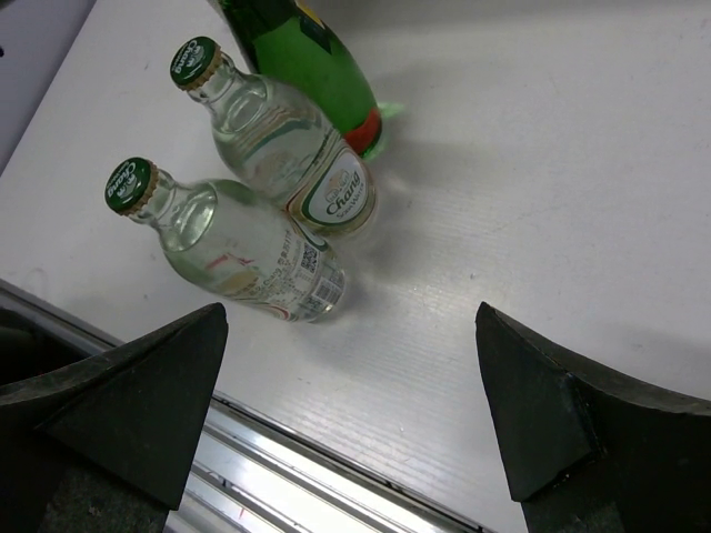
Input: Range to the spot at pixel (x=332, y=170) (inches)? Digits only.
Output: 10.2
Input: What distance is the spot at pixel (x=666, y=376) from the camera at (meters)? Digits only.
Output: 0.224
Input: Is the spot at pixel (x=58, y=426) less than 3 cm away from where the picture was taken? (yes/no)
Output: No
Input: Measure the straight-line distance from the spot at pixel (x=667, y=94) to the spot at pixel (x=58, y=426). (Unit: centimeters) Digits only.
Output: 34.0
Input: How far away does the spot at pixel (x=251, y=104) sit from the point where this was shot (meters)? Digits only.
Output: 0.218
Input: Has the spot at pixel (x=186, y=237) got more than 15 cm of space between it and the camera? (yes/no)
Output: Yes
